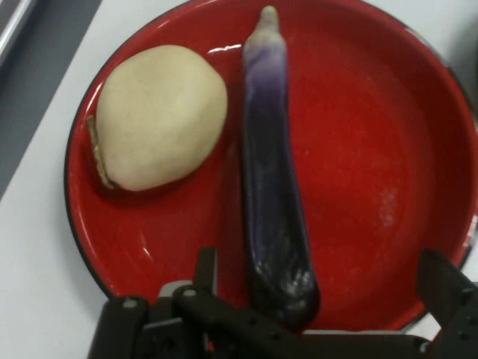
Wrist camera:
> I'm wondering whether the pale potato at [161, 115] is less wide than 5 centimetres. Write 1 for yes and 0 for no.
0
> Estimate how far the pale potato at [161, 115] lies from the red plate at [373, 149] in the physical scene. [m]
Roughly 0.138 metres in a straight line.
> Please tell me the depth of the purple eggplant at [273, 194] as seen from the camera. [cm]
The depth is 24.4 centimetres.
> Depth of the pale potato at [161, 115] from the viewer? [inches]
Approximately 9.7 inches.
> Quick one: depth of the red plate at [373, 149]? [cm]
About 29.3 centimetres from the camera.
